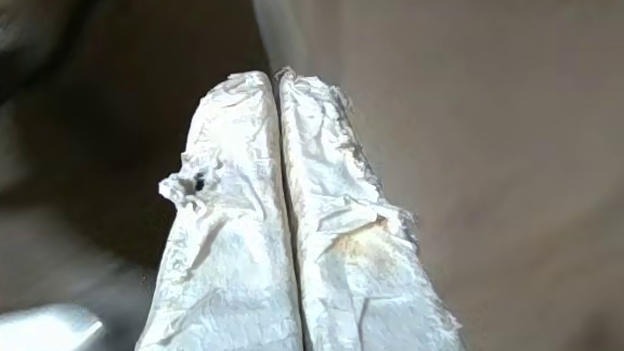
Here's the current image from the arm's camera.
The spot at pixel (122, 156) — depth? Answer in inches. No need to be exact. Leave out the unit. 31
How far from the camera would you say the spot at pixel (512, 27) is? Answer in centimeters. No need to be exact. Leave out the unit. 69
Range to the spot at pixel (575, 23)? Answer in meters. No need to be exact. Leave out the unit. 0.68
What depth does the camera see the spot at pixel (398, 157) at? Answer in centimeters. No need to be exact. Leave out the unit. 69
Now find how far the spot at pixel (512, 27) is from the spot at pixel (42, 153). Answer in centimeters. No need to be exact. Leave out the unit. 53
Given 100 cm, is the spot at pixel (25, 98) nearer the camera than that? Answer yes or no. yes
